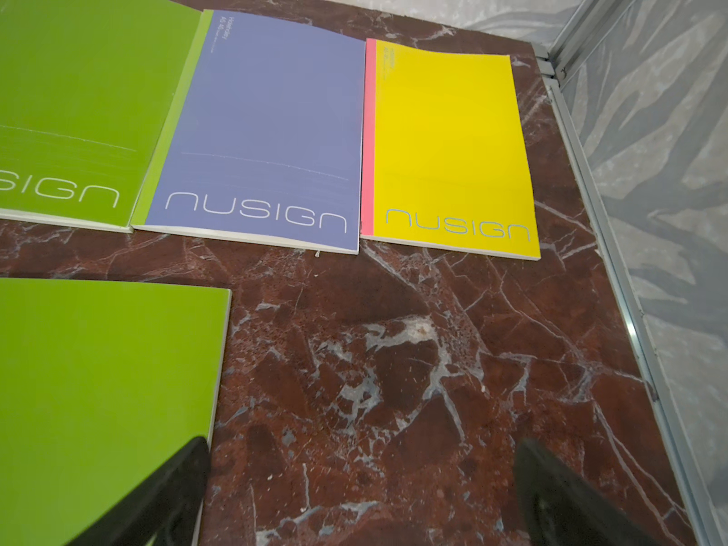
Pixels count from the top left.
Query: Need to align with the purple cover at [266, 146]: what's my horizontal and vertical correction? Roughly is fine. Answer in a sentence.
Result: The sideways and vertical offset from the gripper's axis to the purple cover is 75 mm left and 64 mm up.
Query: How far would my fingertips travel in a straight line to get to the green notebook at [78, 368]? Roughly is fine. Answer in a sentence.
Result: The gap between the jaw tips and the green notebook at [78, 368] is about 169 mm.
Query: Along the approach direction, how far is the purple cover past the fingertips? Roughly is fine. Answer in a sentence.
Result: The along-axis distance from the fingertips to the purple cover works out to 186 mm.
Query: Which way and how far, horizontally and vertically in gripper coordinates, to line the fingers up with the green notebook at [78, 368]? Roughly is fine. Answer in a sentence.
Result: Aligning the claw with the green notebook at [78, 368] in the end effector's frame takes 154 mm left and 29 mm down.
